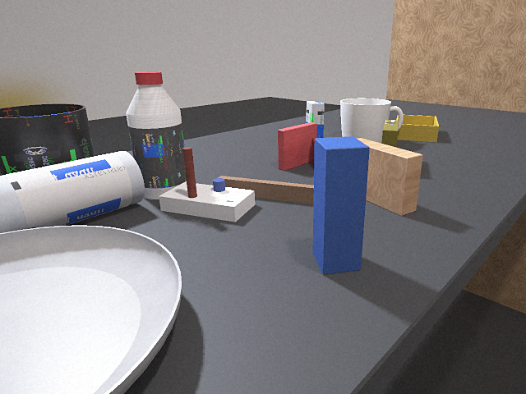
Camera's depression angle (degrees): 22
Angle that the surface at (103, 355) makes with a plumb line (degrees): 90
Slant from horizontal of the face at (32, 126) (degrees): 90
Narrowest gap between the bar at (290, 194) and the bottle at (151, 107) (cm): 4.3
